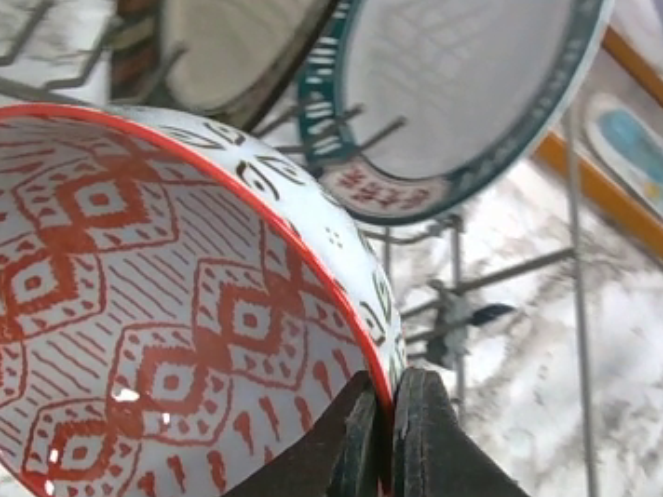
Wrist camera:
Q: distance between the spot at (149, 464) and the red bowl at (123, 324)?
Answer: Approximately 1.4 inches.
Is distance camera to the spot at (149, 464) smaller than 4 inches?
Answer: No.
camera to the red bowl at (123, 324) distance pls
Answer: Approximately 7.6 inches.
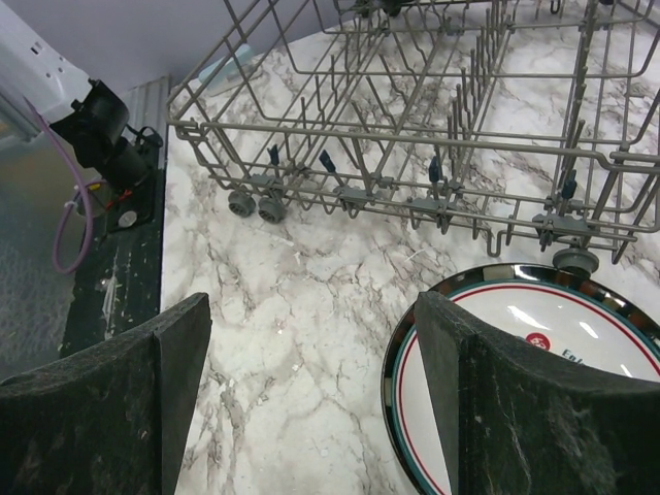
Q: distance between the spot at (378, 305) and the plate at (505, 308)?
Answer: Approximately 4.7 inches.
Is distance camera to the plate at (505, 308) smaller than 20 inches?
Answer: Yes.
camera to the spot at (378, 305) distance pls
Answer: Approximately 16.2 inches.
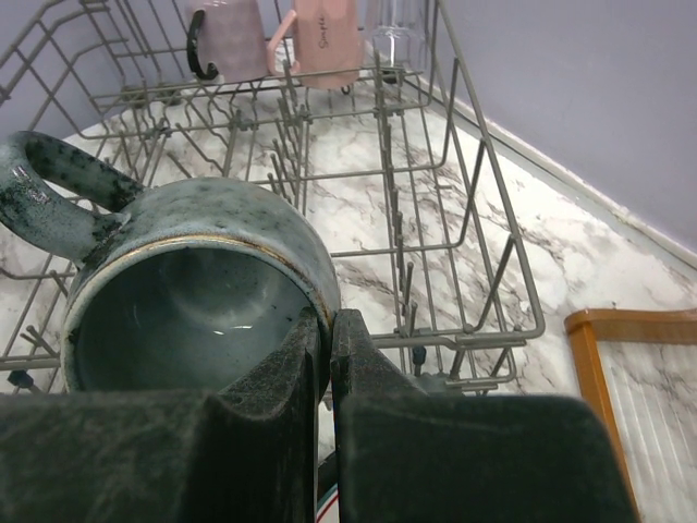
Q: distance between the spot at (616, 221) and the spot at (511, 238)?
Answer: Approximately 11.1 inches.
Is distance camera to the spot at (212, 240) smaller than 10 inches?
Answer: Yes.
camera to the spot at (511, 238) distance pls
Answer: Approximately 9.9 inches.
